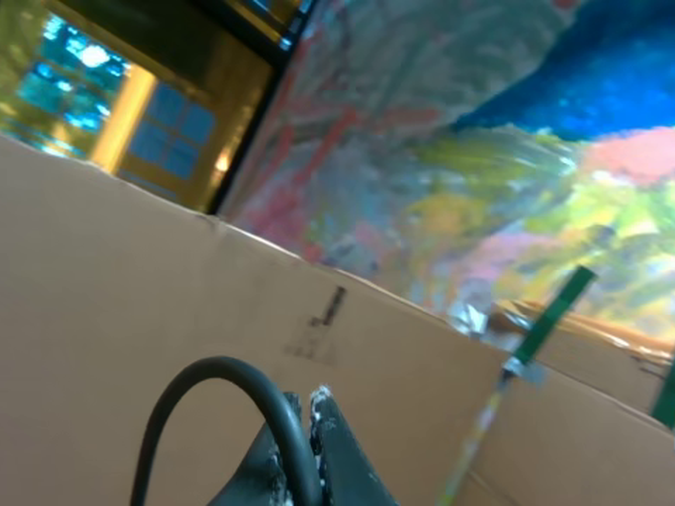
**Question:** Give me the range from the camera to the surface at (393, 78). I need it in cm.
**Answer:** Along the camera's viewing axis, the surface at (393, 78) is 180.9 cm out.

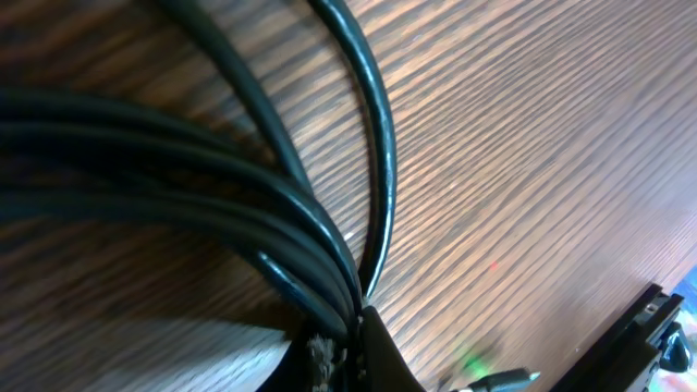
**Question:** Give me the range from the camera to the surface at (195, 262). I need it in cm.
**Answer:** Along the camera's viewing axis, the surface at (195, 262) is 7.2 cm out.

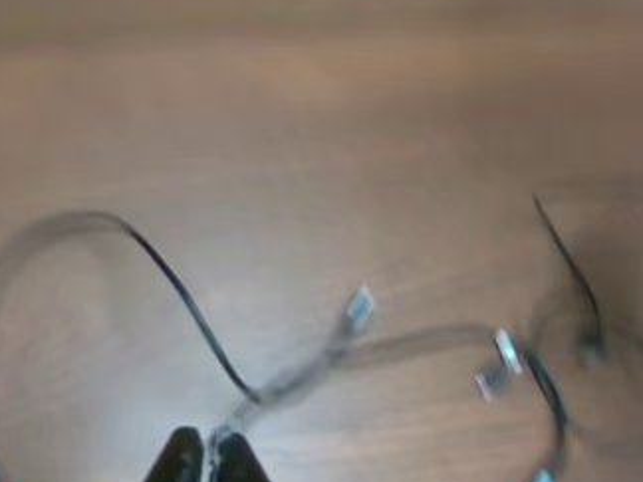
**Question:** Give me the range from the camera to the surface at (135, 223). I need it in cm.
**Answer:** Along the camera's viewing axis, the surface at (135, 223) is 50.6 cm out.

